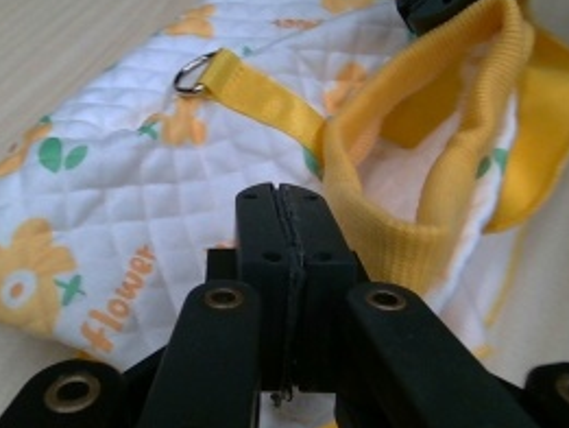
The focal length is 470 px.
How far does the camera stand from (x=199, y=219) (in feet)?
0.454

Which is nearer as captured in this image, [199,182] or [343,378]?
[343,378]

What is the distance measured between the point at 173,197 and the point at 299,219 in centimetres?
5.9

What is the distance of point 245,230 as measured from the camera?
0.088 metres

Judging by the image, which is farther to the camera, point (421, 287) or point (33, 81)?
point (33, 81)

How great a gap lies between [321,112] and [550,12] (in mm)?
202

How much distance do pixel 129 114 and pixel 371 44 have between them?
94mm

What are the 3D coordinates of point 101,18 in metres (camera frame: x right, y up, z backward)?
(-0.089, 0.095, -0.219)

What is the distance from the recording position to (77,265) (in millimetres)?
127

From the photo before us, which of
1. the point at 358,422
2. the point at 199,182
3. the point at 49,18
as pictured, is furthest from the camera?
the point at 49,18

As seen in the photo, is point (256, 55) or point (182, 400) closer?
point (182, 400)

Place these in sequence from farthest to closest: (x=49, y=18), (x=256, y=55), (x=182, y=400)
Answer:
(x=49, y=18) > (x=256, y=55) > (x=182, y=400)

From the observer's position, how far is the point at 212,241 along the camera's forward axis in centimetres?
13.4

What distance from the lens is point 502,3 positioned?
0.123 meters

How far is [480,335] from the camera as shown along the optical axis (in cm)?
17.5

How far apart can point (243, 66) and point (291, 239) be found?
8.9 centimetres

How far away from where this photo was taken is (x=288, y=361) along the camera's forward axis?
0.083m

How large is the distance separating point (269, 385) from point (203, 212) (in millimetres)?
68

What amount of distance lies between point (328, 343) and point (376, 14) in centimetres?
14.4

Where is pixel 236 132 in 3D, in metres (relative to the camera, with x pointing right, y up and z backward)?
(-0.016, 0.026, -0.151)

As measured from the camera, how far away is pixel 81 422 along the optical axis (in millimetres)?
52

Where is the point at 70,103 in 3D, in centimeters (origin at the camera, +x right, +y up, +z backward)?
(-7.0, 3.6, -14.8)

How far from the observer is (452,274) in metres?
0.121
